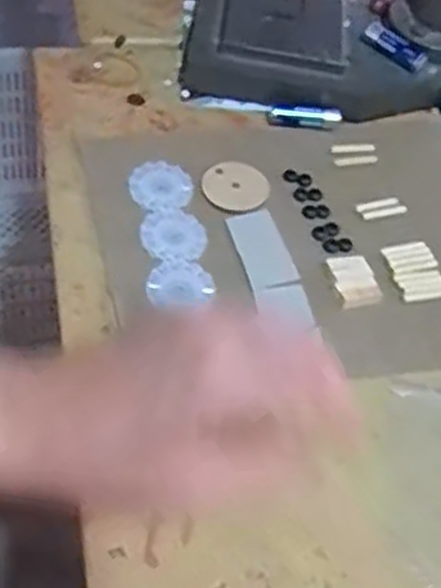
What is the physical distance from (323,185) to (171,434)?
0.29 m

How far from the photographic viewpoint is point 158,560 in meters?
0.37

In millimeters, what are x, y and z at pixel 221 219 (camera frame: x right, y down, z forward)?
(0, -46, 507)

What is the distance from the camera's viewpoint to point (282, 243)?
0.50m

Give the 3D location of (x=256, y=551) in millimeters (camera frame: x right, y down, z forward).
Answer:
(17, 122, 379)

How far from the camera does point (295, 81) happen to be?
585mm

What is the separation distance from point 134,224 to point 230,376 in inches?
8.50

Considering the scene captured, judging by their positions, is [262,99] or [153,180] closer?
[153,180]

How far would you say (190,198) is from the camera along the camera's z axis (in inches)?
20.24

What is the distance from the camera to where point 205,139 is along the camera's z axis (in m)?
0.56

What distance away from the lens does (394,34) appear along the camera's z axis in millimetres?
606

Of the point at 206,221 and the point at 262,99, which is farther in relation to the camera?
the point at 262,99

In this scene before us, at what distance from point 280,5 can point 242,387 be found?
0.40m

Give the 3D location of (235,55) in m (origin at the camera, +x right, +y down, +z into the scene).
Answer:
(0.010, -0.167, 0.586)

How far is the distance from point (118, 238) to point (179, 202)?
4.9 centimetres

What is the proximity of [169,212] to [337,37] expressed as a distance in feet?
0.67

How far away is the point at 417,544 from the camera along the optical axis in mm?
399

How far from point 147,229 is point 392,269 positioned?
0.498 feet

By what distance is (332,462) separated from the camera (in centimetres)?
41.8

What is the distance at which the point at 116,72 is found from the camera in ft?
1.93
